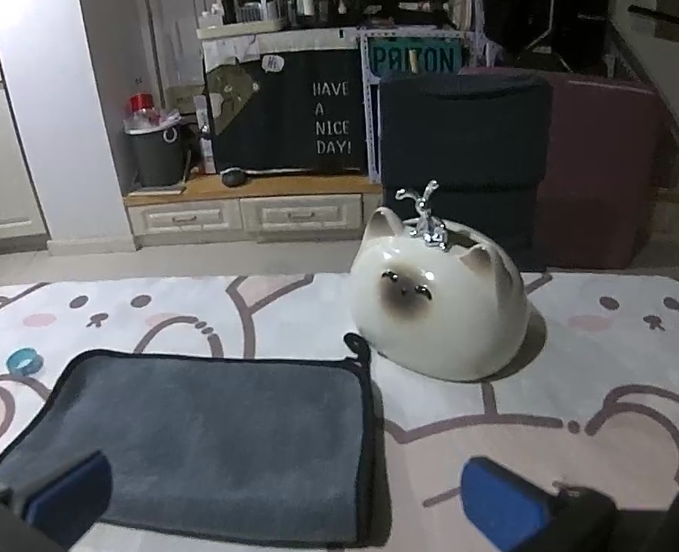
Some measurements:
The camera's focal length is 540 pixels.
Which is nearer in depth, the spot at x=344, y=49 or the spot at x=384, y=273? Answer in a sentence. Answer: The spot at x=344, y=49 and the spot at x=384, y=273 differ in depth, and the closer of them is the spot at x=384, y=273.
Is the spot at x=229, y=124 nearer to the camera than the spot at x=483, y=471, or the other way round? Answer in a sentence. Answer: Of the spot at x=229, y=124 and the spot at x=483, y=471, the one nearer the lens is the spot at x=483, y=471.
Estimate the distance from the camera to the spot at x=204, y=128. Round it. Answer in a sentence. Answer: The distance between the lens and the spot at x=204, y=128 is 2.2 m.
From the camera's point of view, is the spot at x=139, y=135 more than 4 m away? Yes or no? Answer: No.
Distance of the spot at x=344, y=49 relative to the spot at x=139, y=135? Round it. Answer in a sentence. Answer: The distance from the spot at x=139, y=135 to the spot at x=344, y=49 is 0.9 m.
